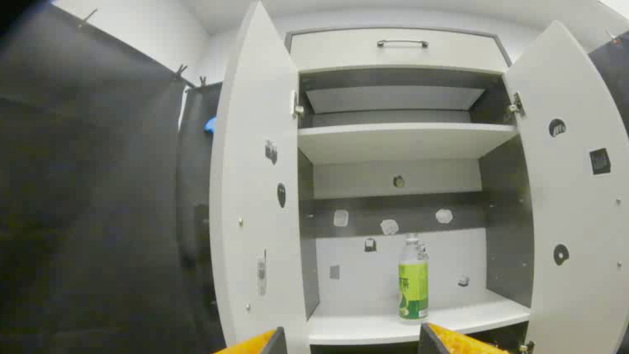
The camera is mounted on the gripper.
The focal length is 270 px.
line length the spot at pixel <384, 208> to the handle near <402, 43> - 0.47 metres
measured depth of the handle near <402, 43> - 0.51 metres
estimated 3D distance, the spot at pixel <434, 166> to the spot at pixel <355, 172> - 0.22 metres
nearer of the spot at pixel <325, 32> and the spot at pixel <384, 208> - the spot at pixel <325, 32>
the spot at pixel <395, 218> camera range - 0.67 metres
direct distance the spot at pixel <387, 242>–the spot at pixel <341, 63> - 0.51 metres
